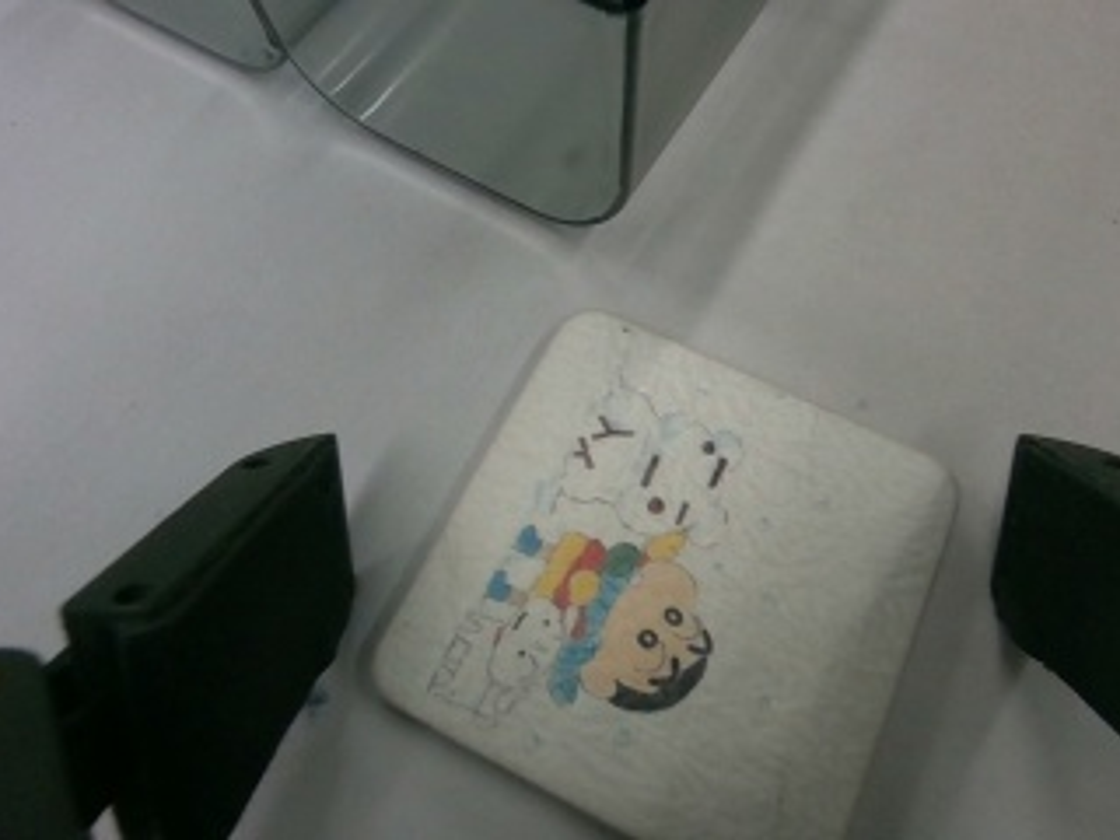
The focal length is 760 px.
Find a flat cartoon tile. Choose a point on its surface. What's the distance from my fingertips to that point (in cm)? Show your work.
Where the fingertips would meet: pixel (674, 470), depth ≈ 11.4 cm
Flat cartoon tile: pixel (663, 586), depth ≈ 9.6 cm
Ahead = object depth - fingertip depth = 9.6 - 11.4 = -1.8 cm
Right of the fingertips ≈ -0.3 cm
Down from the fingertips ≈ 1.3 cm
Distance = √(ahead² + right² + down²) = √((-1.8)² + (-0.3)² + 1.3²) = 2.2 cm
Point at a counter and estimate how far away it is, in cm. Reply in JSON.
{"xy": [96, 299], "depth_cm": 11.6}
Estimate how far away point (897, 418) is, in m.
0.110
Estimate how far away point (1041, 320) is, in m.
0.115
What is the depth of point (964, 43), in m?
0.135
